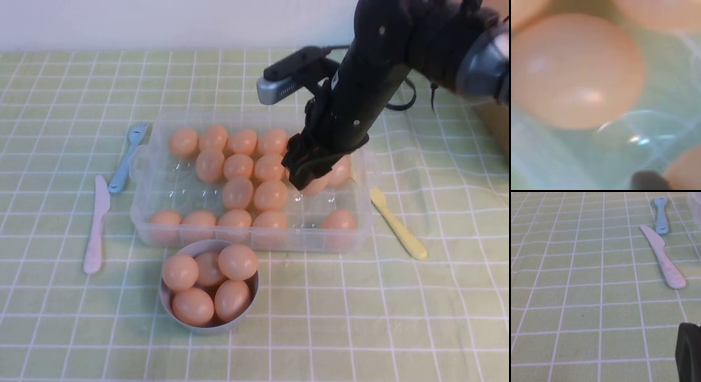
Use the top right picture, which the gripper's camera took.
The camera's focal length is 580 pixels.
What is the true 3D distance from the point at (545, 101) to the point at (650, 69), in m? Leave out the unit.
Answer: 0.055
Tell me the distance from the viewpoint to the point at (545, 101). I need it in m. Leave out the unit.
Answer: 0.203
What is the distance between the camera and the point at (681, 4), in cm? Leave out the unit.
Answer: 19.9
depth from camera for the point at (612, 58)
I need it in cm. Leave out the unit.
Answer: 20.4
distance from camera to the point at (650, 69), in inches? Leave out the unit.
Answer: 9.4
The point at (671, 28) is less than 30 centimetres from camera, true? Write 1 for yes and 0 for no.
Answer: 1
